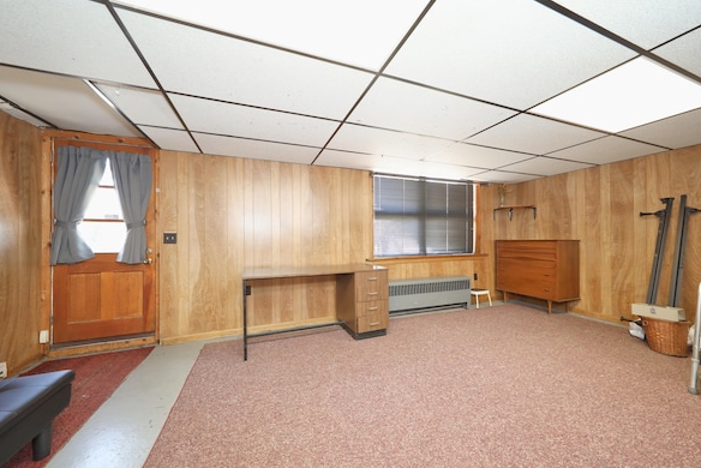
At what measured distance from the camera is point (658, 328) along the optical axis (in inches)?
100

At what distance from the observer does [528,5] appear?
114cm

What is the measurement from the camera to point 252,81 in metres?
1.68

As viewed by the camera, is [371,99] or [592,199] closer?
[371,99]

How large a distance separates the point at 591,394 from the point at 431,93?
97.4 inches

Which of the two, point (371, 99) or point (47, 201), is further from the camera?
point (47, 201)

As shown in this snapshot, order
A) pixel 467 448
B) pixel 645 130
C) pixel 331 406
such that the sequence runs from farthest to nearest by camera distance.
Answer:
pixel 645 130 → pixel 331 406 → pixel 467 448

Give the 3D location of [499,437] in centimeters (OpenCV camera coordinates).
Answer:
(87, 119, 150)

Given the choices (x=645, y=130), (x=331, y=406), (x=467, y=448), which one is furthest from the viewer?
(x=645, y=130)

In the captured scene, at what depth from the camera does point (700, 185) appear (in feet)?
9.21

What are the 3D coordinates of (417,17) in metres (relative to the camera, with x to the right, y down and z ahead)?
(0.31, -0.99, 1.21)

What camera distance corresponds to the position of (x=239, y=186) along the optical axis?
322 cm

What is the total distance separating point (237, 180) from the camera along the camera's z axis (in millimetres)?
3208

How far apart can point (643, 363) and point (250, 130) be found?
4.19 metres

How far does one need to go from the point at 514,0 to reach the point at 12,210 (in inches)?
151

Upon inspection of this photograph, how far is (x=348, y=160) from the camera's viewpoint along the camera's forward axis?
11.0 feet

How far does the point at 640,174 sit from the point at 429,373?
364 cm

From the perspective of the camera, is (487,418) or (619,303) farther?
(619,303)

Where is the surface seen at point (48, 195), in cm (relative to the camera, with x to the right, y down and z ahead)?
(-297, -38, 257)

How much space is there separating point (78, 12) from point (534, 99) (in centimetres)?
264

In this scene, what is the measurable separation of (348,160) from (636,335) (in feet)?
12.6

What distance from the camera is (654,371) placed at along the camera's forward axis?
7.23 ft

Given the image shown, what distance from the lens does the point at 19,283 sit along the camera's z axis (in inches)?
90.5
